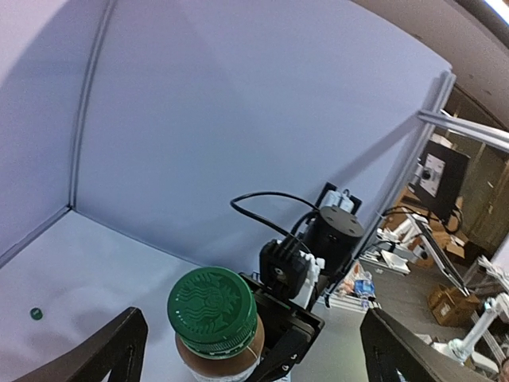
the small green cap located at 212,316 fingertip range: 2.1 cm
